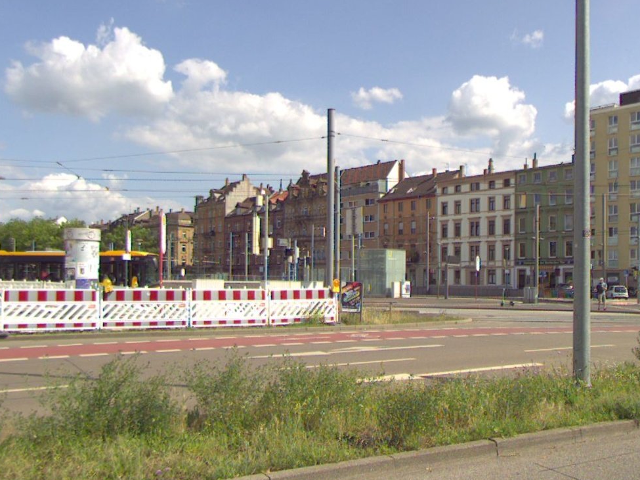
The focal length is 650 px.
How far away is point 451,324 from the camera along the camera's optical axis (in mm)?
18066

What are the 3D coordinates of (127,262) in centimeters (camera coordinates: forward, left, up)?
(3905, 1136, -134)

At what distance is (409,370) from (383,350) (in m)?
2.32

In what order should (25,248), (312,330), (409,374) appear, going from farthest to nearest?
(25,248), (312,330), (409,374)

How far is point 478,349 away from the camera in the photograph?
503 inches

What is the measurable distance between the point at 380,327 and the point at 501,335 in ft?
10.8

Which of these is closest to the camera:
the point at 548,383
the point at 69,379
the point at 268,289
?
the point at 548,383

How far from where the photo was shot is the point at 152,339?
13821mm

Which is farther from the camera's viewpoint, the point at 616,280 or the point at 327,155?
the point at 616,280

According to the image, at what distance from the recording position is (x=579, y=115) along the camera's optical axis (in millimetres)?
7803

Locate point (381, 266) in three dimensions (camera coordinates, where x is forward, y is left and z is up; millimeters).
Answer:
(56848, -5541, -2286)

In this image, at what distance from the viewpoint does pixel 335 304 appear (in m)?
19.2

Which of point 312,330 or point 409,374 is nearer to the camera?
point 409,374

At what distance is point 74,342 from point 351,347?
5.51m

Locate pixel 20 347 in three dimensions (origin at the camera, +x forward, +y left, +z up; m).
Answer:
(12.47, 5.63, -1.97)

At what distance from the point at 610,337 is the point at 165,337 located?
10.5 metres

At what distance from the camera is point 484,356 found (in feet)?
38.1

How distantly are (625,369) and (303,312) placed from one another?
33.2ft

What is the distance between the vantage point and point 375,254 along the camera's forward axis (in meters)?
57.3

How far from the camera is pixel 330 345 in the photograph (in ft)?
43.0

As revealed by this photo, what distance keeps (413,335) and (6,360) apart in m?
8.44

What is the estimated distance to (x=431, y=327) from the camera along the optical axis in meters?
17.3

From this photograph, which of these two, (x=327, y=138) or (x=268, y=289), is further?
(x=327, y=138)
